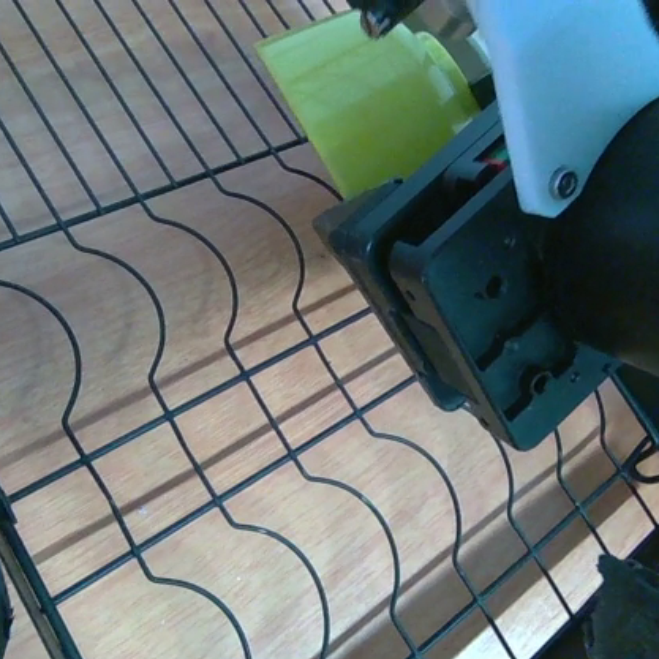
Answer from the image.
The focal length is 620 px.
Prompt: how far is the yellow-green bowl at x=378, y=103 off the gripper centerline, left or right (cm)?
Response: 2.4 cm to the right.

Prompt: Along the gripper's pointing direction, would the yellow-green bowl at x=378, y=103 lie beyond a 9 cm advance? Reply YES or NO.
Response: YES.

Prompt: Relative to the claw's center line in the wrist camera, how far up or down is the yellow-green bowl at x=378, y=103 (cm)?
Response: 6.4 cm up.

